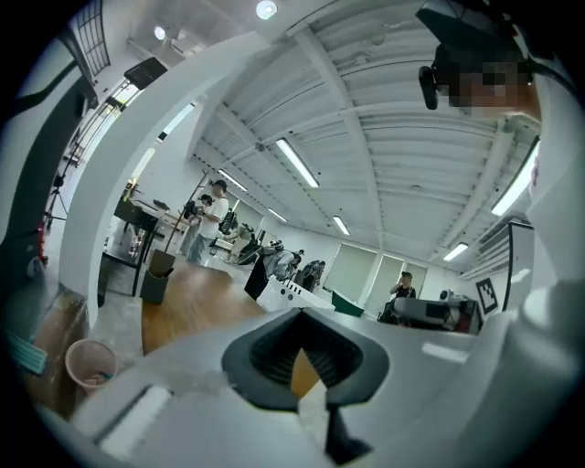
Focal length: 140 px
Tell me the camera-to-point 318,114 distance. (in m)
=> 1.48
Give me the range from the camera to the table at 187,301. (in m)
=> 0.44
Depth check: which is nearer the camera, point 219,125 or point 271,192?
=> point 219,125
